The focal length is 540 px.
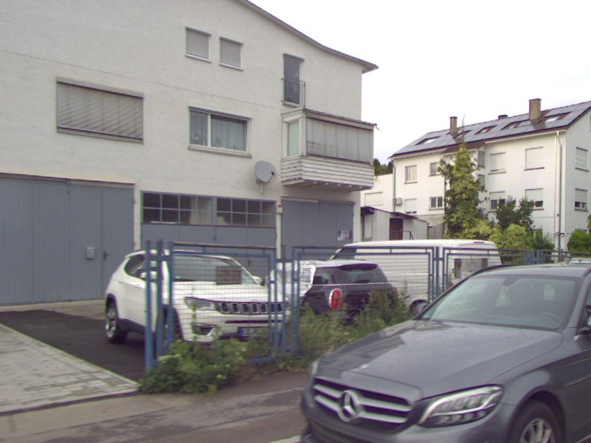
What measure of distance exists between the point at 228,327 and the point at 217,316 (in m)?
0.29

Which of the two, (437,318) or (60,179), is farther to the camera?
(60,179)

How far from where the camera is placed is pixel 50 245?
640 inches

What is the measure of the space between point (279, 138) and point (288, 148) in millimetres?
490

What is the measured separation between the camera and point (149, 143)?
1813 cm

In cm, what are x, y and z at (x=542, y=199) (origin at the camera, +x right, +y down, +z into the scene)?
(1897, -161, 4024)

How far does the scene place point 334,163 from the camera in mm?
21021

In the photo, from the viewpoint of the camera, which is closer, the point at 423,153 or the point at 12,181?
the point at 12,181

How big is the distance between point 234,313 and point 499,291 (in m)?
3.52

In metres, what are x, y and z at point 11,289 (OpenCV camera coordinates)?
(-7.68, 1.80, 15.61)

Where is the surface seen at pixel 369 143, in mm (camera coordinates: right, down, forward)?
(3027, -3028, 22105)

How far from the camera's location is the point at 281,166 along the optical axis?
21.1 meters

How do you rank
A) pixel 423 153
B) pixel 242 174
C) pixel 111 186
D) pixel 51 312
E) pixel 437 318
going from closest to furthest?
pixel 437 318
pixel 51 312
pixel 111 186
pixel 242 174
pixel 423 153

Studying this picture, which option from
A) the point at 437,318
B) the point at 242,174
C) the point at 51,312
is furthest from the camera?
the point at 242,174

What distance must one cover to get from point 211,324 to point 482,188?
118 feet

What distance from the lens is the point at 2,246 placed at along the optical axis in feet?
51.0

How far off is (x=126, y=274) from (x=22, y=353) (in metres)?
2.03

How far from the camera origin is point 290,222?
21.3 m

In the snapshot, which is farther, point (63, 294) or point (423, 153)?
point (423, 153)

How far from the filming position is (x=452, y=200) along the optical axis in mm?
36248

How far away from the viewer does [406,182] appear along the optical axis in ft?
153

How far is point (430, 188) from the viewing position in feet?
146

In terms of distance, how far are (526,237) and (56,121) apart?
87.4 ft
